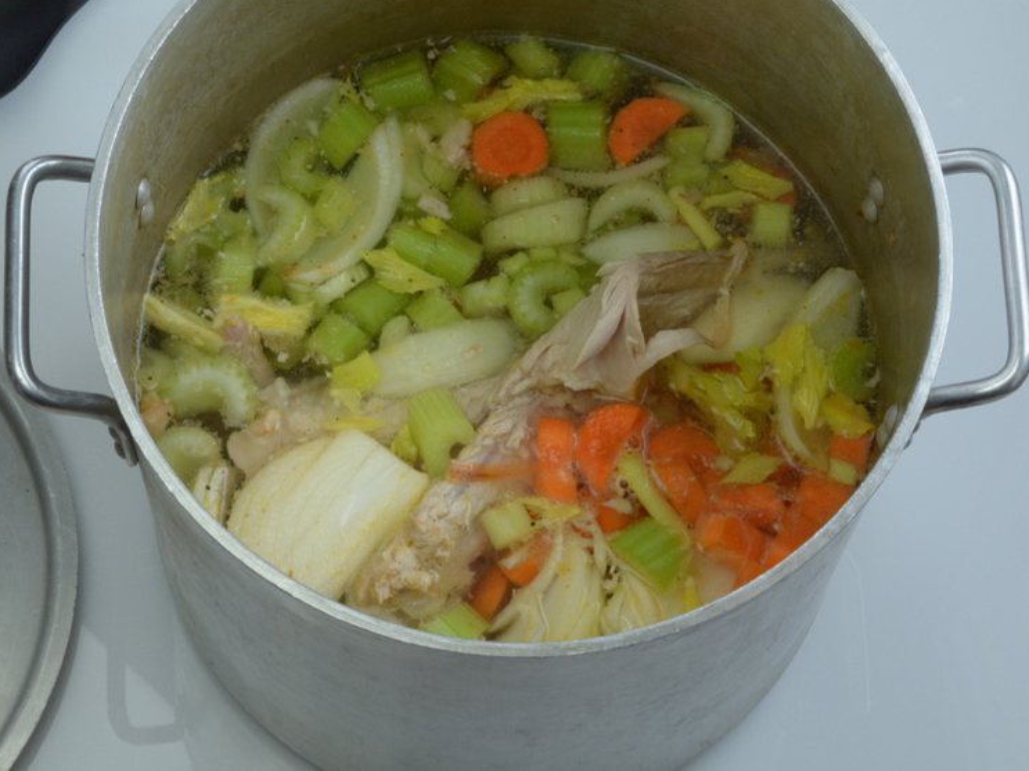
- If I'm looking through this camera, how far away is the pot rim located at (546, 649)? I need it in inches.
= 22
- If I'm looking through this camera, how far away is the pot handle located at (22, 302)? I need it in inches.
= 25
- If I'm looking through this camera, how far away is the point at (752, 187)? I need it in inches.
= 30
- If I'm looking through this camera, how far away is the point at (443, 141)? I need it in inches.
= 30
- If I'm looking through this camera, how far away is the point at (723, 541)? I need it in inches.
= 27
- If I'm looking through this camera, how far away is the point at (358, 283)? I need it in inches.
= 29
